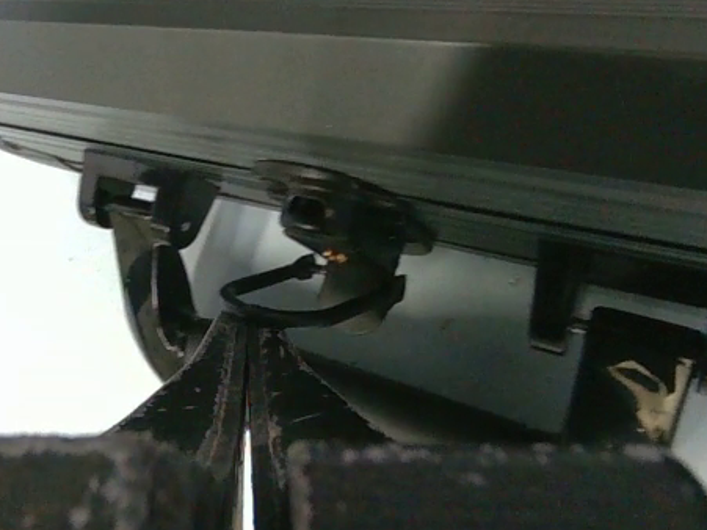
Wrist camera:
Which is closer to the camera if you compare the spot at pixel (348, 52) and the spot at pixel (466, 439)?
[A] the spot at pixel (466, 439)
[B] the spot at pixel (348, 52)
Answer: B
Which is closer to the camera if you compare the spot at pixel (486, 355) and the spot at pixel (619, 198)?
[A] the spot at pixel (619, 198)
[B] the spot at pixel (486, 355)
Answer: A
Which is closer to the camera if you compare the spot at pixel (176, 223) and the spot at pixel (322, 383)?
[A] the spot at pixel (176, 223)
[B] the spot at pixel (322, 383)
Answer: B
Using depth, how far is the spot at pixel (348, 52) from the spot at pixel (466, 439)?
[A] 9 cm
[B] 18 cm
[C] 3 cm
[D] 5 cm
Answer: A
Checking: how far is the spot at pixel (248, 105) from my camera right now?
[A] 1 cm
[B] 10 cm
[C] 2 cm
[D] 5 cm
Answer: B
